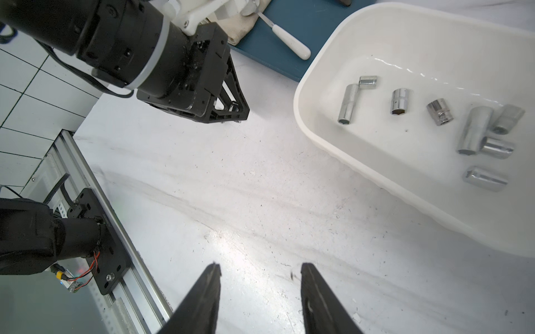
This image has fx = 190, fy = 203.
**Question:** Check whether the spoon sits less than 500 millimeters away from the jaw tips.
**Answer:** Yes.

